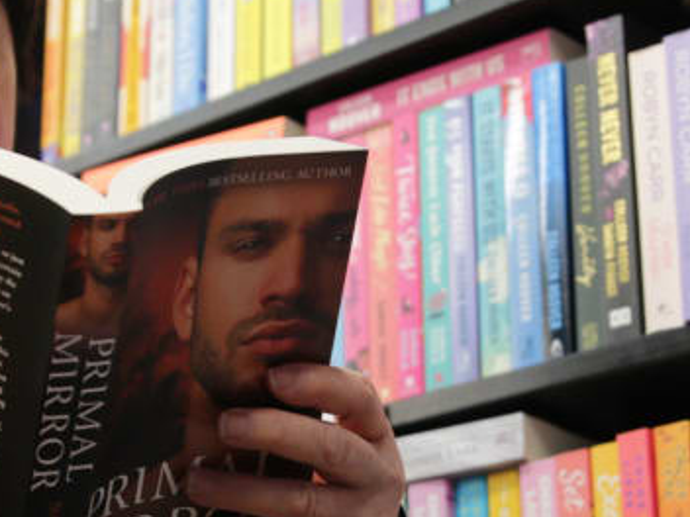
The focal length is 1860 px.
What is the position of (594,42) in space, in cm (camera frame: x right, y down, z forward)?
(20, -18, 154)

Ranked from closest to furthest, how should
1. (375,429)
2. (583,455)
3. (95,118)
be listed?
(375,429) → (583,455) → (95,118)

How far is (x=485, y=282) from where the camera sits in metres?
1.55

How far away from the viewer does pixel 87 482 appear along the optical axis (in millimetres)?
816

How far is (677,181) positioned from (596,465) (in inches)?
8.9

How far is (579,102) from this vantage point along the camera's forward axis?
60.3 inches

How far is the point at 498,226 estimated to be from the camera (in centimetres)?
155

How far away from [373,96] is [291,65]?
108 millimetres

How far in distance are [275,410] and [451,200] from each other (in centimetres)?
78

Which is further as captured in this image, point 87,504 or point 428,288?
point 428,288

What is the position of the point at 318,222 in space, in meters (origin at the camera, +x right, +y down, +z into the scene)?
(-0.01, -0.02, 0.82)

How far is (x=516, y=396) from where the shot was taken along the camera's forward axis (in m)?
1.49

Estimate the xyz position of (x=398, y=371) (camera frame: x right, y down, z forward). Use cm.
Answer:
(5, 10, 159)

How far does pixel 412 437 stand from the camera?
60.3 inches

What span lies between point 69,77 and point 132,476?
1.16m

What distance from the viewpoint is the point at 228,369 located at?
823mm

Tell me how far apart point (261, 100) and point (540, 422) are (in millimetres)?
452

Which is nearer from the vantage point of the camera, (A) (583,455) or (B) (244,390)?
(B) (244,390)

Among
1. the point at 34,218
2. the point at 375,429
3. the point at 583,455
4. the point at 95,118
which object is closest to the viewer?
the point at 34,218

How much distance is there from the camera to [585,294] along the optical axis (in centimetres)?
148

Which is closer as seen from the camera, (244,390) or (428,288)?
(244,390)

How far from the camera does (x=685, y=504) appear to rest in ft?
4.50

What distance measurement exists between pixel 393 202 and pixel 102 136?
1.26ft
